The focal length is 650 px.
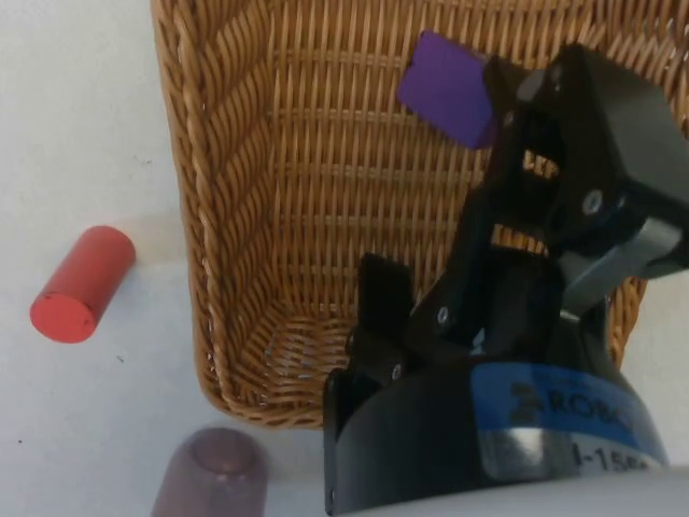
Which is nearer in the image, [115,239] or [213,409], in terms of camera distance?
[115,239]

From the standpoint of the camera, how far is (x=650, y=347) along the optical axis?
14.70 inches

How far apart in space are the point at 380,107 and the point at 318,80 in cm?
2.9

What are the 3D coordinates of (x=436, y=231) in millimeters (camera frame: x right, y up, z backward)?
(43, 19, -315)

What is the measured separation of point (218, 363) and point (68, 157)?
0.124 m

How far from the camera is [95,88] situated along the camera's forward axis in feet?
0.979

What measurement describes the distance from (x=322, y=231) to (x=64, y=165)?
0.427 ft

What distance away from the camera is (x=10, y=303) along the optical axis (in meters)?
0.373

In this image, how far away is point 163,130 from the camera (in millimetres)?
309

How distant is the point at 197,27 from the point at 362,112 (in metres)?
0.086

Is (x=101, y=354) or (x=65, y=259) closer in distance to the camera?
(x=65, y=259)

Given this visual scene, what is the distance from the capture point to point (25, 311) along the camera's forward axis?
1.235ft

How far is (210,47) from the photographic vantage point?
23.1 cm

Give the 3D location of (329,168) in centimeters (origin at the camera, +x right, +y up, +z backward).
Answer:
(-0.8, 4.6, -29.9)

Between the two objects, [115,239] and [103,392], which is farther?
[103,392]

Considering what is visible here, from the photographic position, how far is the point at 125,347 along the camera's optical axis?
15.34 inches

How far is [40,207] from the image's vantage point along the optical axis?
0.336 m

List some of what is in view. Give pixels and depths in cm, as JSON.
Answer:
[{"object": "weave", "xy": [323, 194], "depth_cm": 30.7}, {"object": "purple block", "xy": [445, 87], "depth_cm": 25.4}, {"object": "cup", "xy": [209, 472], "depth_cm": 39.9}, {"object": "red cylinder", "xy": [82, 284], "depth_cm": 30.2}]
